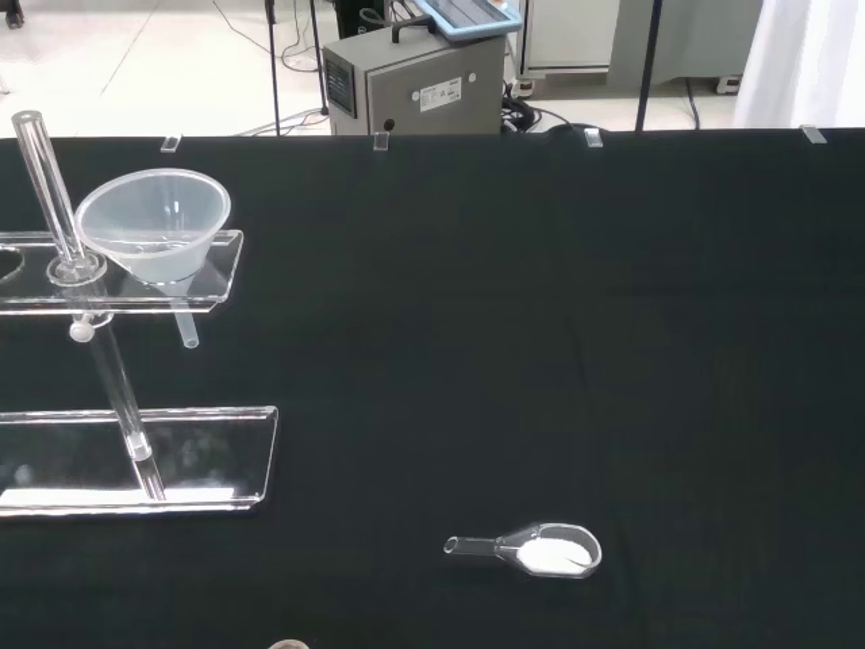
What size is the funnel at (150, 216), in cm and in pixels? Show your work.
True size ≈ 7.2 cm
Endpoints: (124, 268), (175, 170)
Size in the image = √((175 − 124)² + (268 − 170)²) = 110 px
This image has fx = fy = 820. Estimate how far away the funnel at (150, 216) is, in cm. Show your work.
Distance = focal length × true size ÷ size in the image = 820 × 7.2 ÷ 110 = 53.7 cm
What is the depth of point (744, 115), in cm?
214.4
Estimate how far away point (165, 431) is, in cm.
66.0
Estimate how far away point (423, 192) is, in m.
0.940
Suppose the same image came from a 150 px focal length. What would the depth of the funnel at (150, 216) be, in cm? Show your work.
Distance = focal length × true size ÷ size in the image = 150 × 7.2 ÷ 110 = 9.8 cm
